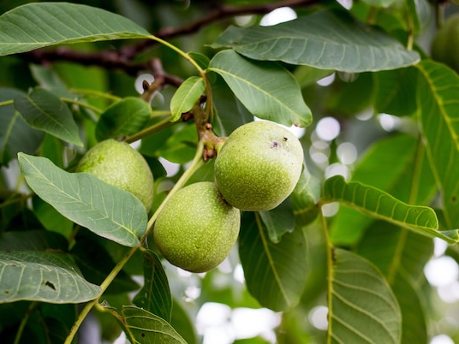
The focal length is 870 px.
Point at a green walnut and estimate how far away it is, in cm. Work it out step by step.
Pixel: (259, 166)
Opposite edges: (229, 203), (287, 129)
Size in pixels = √((287 − 229)² + (203 − 129)²) = 94 px
Real size ≈ 4.4 cm
Distance = focal length × real size ÷ size in pixels = 870 × 4.4 ÷ 94 = 40.7 cm
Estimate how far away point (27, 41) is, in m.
0.414
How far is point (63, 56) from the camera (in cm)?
62.9
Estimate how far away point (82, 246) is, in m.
0.464
